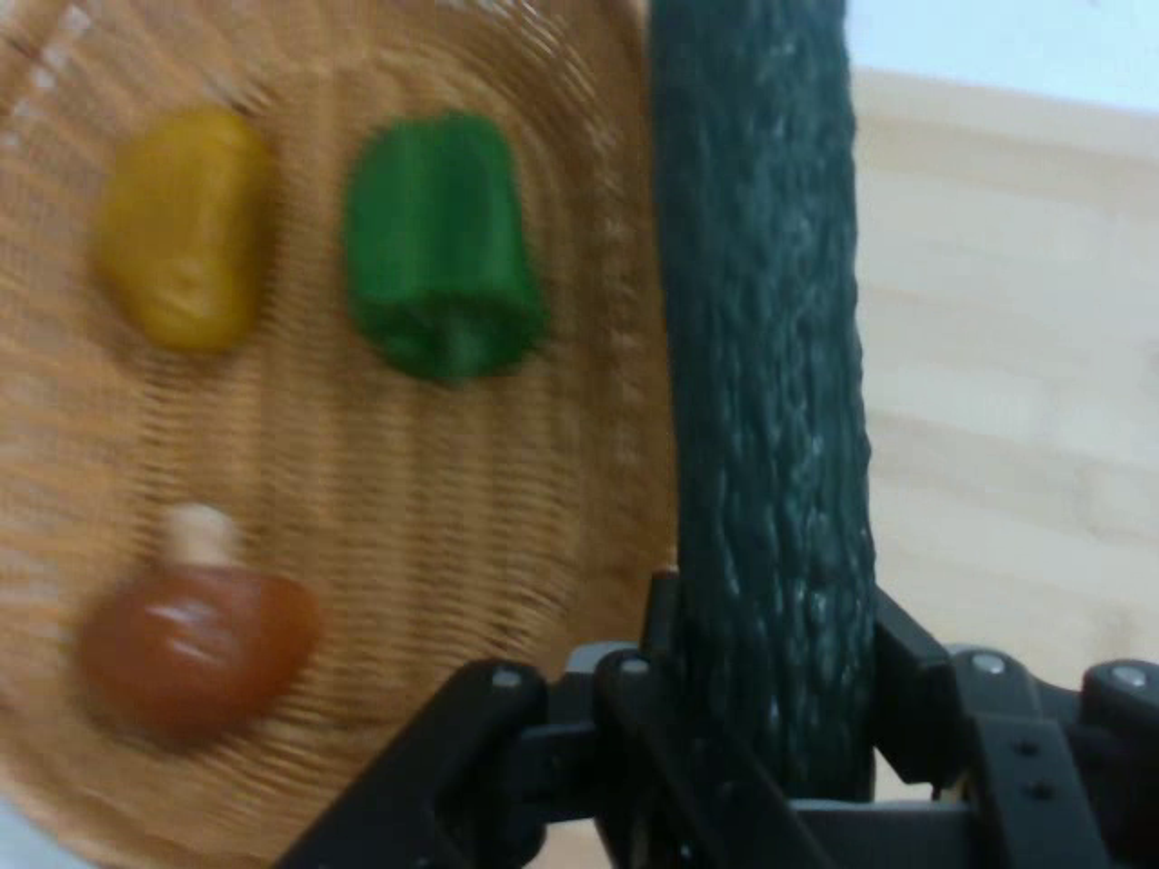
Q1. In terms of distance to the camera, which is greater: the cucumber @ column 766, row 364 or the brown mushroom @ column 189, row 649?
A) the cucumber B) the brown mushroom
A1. B

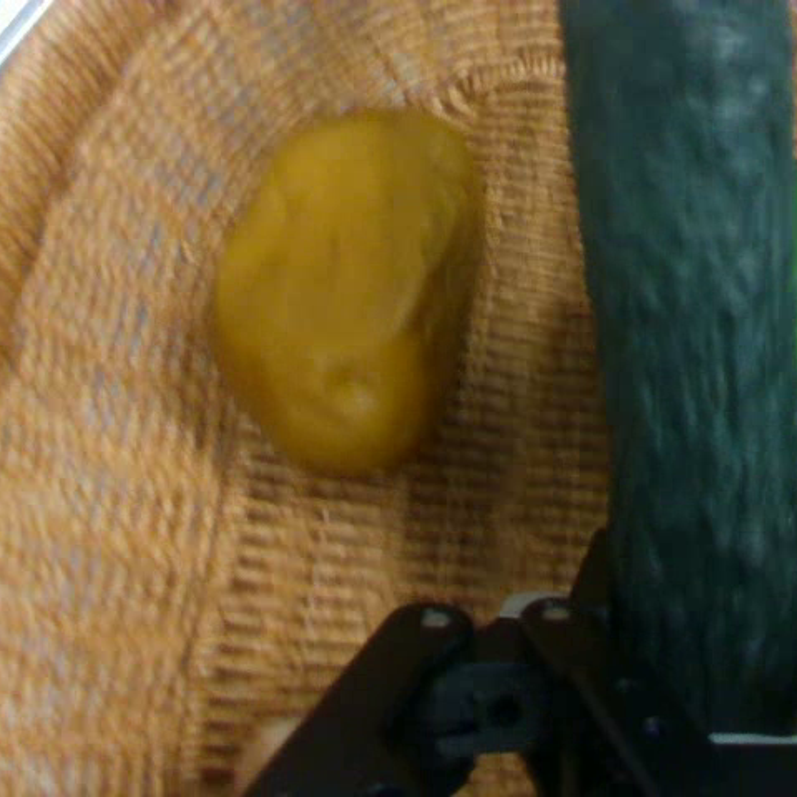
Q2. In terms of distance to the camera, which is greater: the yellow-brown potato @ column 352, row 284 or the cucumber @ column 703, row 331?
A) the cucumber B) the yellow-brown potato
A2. B

